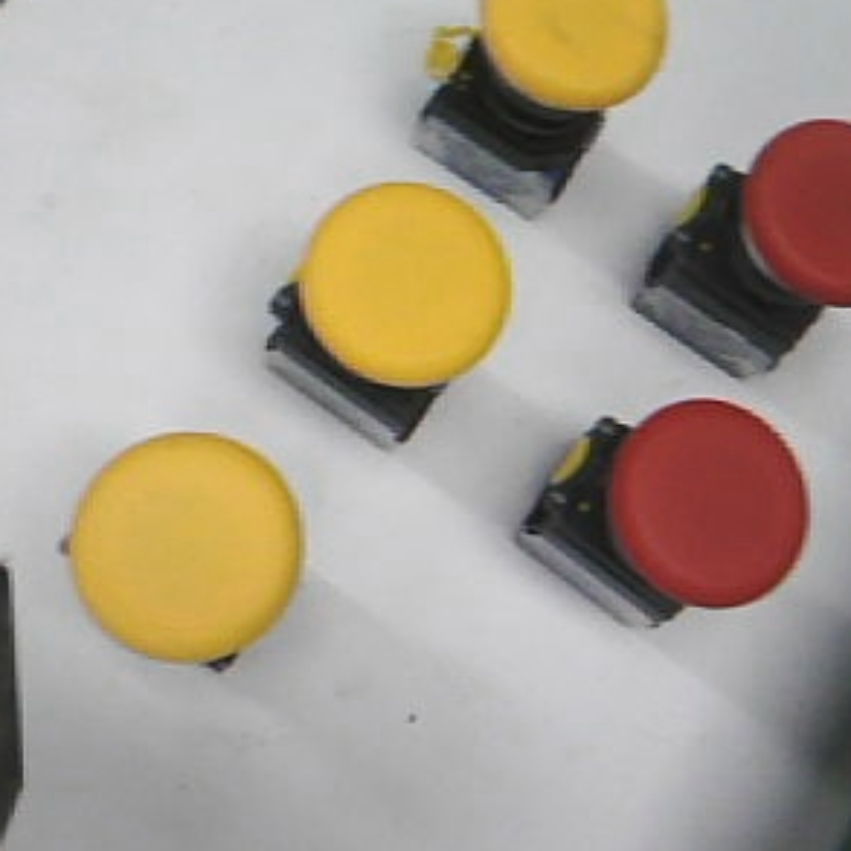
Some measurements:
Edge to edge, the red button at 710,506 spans 4 centimeters.
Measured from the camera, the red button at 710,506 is 26 centimeters away.
